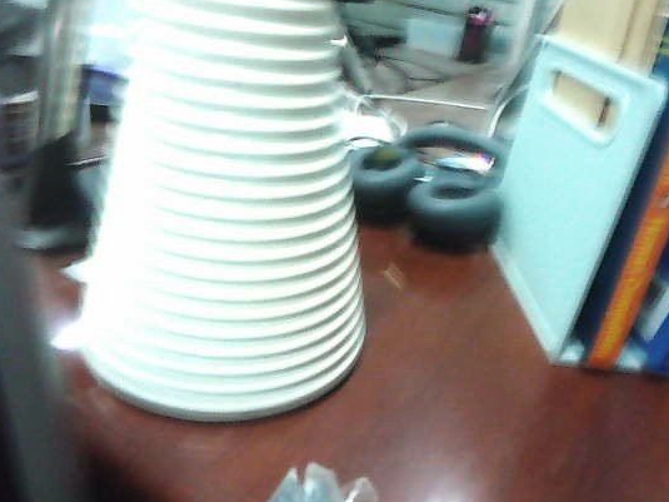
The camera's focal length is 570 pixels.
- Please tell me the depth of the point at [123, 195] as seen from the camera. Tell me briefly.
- Estimated at 27.6 centimetres.
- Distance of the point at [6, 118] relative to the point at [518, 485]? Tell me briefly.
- Straight line: 49.6 centimetres.
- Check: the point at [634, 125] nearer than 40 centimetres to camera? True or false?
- True
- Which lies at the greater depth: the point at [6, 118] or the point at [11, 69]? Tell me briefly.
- The point at [6, 118].
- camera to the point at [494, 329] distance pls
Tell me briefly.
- About 38.7 centimetres.
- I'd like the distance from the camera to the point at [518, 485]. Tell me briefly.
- The camera is 26.9 centimetres from the point at [518, 485].
